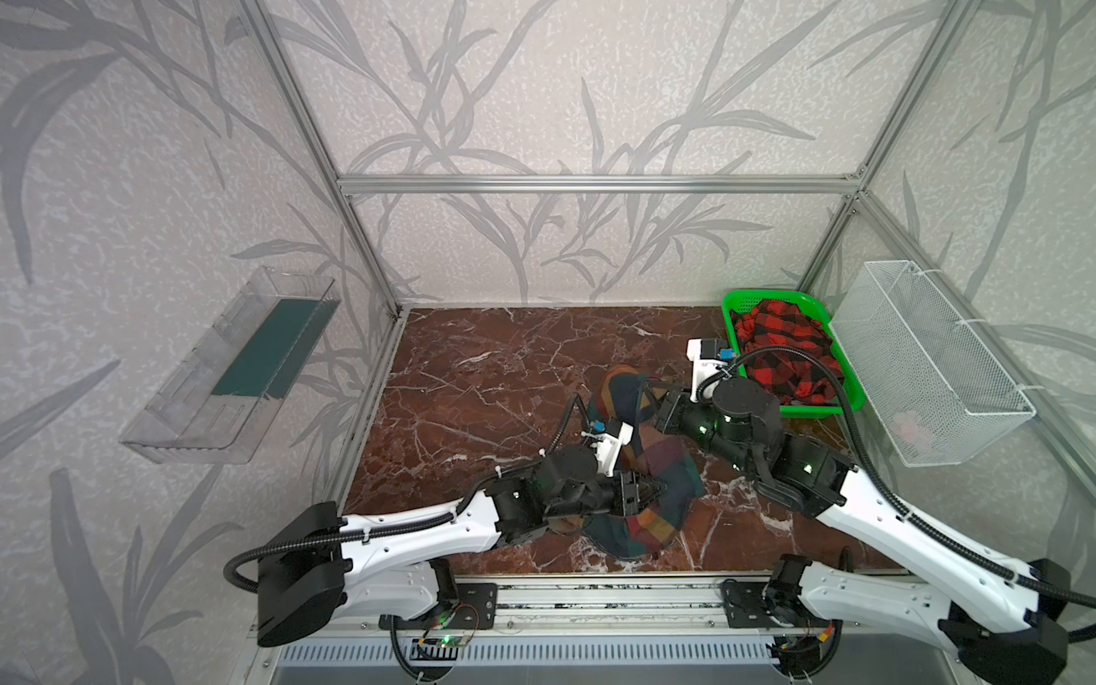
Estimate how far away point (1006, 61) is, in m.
0.669
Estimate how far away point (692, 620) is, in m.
0.747
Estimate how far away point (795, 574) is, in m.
0.658
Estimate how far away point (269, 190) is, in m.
0.792
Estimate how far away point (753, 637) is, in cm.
73.3
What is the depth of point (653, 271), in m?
1.208
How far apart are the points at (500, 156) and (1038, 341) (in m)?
1.004
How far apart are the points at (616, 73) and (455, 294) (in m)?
0.732
